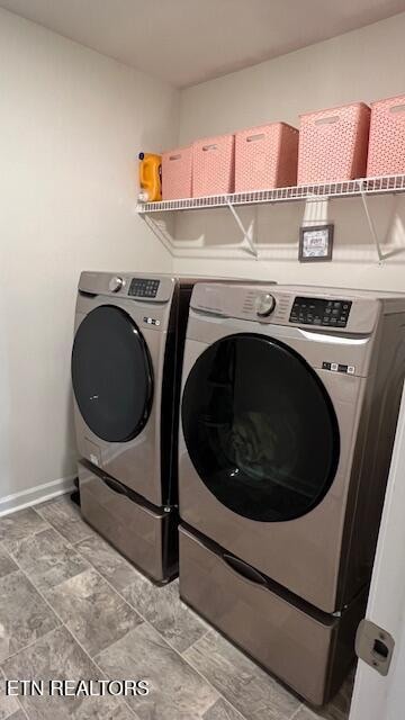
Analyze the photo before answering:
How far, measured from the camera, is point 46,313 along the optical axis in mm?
2219

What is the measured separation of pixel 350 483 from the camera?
110 cm

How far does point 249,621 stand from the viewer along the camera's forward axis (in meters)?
1.45

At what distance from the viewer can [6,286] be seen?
205 cm

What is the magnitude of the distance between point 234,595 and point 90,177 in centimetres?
209

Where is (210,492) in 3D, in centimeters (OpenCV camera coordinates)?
(3, 45, 144)

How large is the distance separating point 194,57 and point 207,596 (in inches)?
98.7

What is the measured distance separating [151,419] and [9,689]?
966 millimetres

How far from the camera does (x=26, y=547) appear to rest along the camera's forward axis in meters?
2.01

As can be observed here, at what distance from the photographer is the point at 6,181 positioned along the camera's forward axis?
1958 millimetres

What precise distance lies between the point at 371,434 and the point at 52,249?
5.88ft

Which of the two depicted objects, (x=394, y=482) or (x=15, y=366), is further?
(x=15, y=366)

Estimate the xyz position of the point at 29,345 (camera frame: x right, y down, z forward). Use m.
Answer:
(-0.89, -0.07, 2.19)

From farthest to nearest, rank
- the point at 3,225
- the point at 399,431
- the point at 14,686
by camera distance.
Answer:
the point at 3,225 → the point at 14,686 → the point at 399,431

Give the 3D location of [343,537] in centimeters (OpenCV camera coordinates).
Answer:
(38, 48, 114)

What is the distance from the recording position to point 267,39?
1.96m

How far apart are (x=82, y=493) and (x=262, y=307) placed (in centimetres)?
147

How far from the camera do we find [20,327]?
2.14m

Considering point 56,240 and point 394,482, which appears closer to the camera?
point 394,482

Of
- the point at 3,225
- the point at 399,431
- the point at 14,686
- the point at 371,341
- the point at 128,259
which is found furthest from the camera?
the point at 128,259

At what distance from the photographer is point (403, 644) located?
45cm

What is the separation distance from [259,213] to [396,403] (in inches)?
55.8

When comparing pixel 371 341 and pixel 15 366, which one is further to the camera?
pixel 15 366
